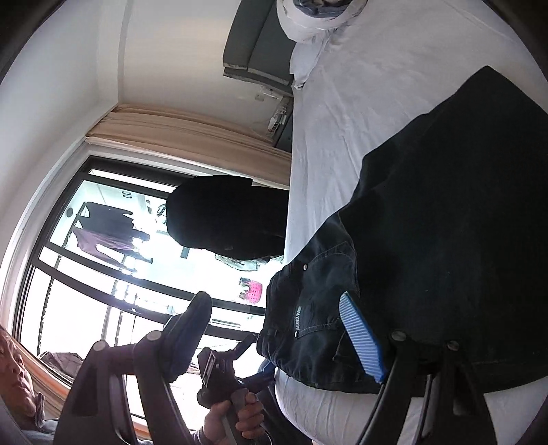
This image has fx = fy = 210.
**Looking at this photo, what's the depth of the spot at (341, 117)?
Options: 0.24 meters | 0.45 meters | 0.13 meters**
0.45 meters

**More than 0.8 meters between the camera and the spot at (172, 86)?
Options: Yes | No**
Yes

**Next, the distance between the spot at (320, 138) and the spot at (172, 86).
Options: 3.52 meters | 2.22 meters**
2.22 meters

